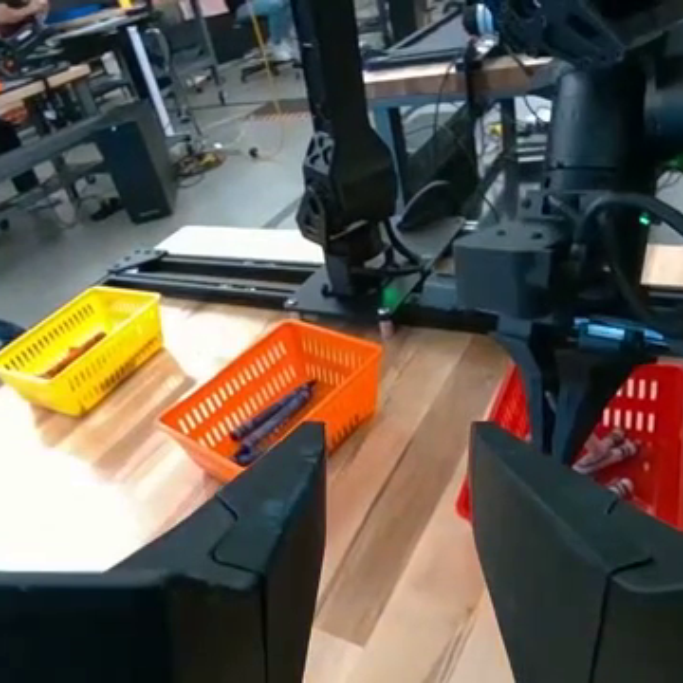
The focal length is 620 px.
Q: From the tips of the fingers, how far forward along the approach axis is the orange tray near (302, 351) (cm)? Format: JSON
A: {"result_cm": 41}
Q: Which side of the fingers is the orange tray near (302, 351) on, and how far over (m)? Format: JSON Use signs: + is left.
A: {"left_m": 0.05}
